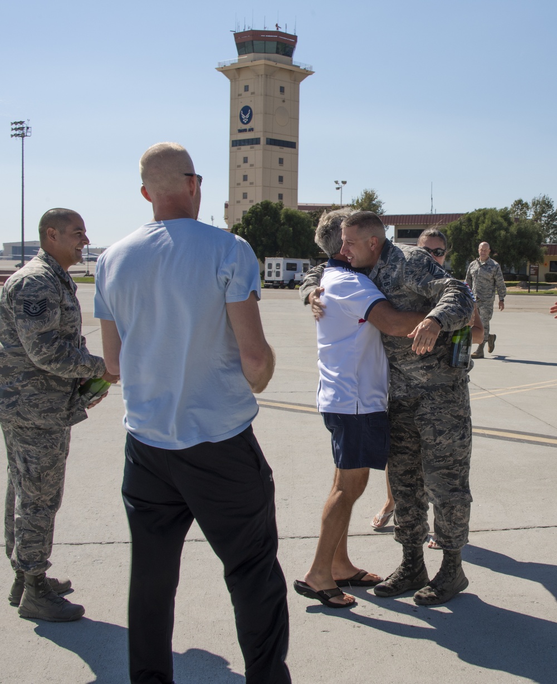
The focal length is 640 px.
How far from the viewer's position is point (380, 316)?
3080mm

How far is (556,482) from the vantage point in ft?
15.6

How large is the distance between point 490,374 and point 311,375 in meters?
2.77

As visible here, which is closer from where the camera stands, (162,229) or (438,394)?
(162,229)

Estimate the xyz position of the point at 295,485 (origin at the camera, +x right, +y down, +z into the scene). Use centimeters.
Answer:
(13, 107, 472)

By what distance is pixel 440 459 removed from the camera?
3158 mm

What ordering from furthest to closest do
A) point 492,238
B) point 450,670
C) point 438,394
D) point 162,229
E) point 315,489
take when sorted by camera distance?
1. point 492,238
2. point 315,489
3. point 438,394
4. point 450,670
5. point 162,229

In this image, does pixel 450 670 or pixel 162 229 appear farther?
pixel 450 670

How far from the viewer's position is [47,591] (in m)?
3.05

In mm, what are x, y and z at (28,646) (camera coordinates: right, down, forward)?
(-1095, 1335, 2795)

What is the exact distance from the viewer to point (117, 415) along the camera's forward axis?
693 cm

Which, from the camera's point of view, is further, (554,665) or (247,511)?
(554,665)

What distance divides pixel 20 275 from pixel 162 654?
1.77 m

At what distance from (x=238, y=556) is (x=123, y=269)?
1.07 metres

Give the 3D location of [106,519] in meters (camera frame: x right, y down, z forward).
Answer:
(-1.11, 1.14, 4.11)

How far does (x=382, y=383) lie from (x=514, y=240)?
53854 mm

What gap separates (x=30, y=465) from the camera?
118 inches

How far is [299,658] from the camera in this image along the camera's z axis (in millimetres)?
2686

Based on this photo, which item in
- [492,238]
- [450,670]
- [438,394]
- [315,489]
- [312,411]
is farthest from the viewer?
[492,238]

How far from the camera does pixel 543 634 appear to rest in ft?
9.41

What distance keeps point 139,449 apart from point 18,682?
3.71 ft

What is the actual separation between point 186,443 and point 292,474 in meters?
2.92

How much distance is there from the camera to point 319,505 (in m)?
4.36
